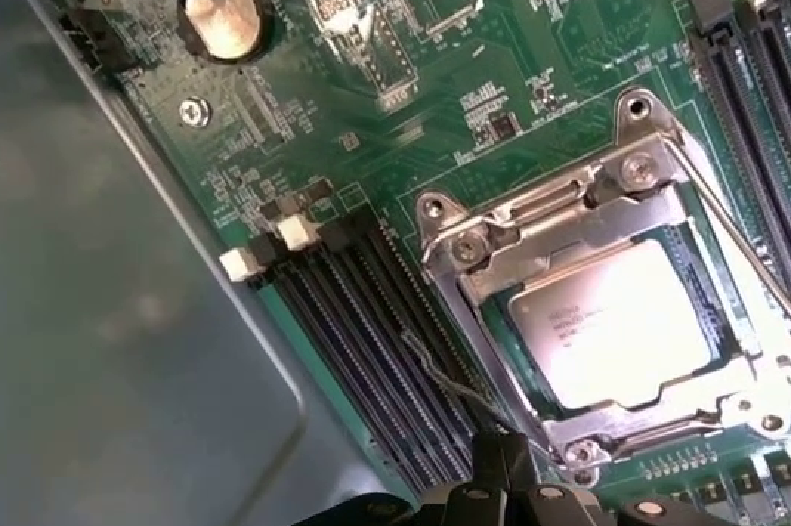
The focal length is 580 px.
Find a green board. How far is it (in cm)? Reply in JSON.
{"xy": [494, 21], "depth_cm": 13.6}
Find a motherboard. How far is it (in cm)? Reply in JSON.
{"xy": [422, 117], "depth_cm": 14.7}
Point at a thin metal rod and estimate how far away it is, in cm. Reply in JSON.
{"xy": [725, 219], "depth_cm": 12.5}
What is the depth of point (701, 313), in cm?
14.8
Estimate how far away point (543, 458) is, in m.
0.178
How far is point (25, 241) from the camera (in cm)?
12.1
